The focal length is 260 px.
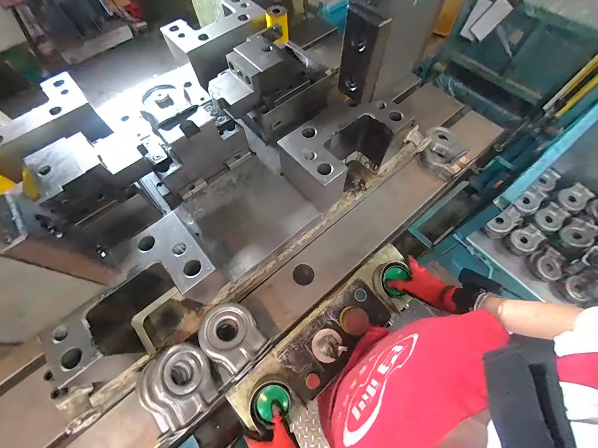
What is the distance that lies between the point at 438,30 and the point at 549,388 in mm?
1674

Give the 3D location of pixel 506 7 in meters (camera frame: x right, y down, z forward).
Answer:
(0.833, -0.872, 1.054)

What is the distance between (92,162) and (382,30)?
47.2 cm

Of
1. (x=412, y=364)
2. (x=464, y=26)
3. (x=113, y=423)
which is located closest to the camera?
(x=412, y=364)

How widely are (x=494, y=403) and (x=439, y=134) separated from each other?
0.706 meters

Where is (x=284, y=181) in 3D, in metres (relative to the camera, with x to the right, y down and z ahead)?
(-0.033, -0.090, 0.561)

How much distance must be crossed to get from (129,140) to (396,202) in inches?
25.59

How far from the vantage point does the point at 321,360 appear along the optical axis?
545 mm

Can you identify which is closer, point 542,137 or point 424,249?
point 424,249

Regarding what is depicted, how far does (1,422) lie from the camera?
1.643 ft

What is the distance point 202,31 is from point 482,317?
805 mm

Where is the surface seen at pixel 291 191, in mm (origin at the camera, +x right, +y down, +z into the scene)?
(-17, -68, 550)

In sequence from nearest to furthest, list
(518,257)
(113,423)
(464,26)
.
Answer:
(113,423) < (518,257) < (464,26)

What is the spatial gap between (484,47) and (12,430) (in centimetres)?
207.6

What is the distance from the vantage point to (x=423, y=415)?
0.210m

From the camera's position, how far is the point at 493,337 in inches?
9.75

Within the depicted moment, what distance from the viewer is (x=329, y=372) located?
1.753ft

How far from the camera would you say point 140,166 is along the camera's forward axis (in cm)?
47.8

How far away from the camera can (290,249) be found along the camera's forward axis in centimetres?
59.8

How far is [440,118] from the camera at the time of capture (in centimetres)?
76.9

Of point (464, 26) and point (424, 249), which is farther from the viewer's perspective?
point (464, 26)

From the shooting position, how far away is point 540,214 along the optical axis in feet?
3.232
